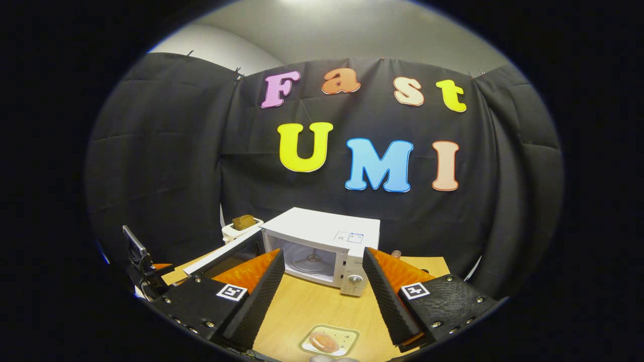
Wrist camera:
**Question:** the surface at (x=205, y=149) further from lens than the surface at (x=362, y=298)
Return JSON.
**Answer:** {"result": true}

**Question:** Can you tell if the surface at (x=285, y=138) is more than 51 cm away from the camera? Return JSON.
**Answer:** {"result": true}

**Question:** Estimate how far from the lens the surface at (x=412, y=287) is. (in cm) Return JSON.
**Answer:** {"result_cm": 6.4}

